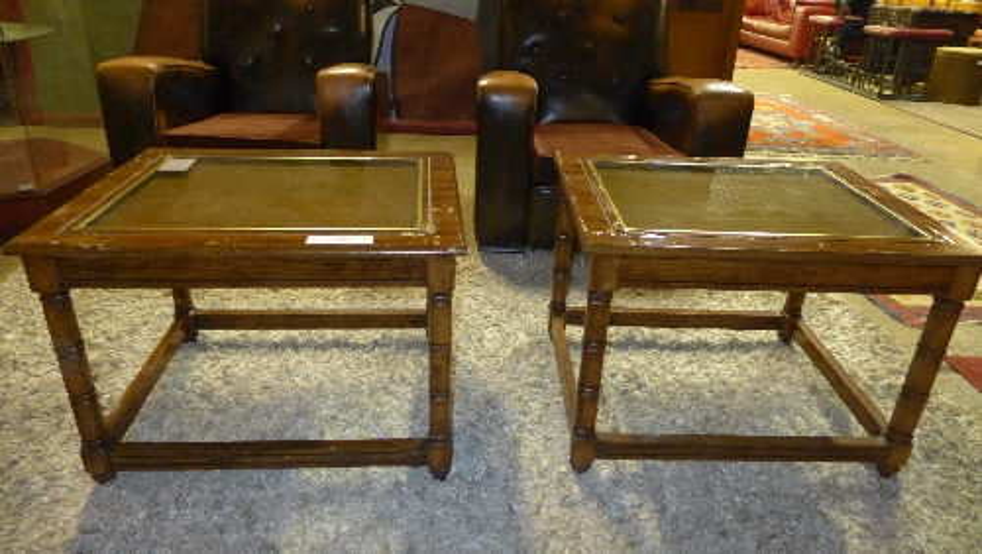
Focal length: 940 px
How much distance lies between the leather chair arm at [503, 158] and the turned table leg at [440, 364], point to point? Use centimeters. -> 106.3 centimeters.
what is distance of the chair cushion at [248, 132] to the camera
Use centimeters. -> 259.1 centimeters.
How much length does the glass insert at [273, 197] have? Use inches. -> 26.4 inches.
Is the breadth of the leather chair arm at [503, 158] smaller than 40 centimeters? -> Yes.
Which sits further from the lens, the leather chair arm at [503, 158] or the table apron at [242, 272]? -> The leather chair arm.
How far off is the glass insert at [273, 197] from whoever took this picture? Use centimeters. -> 182.5 centimeters.
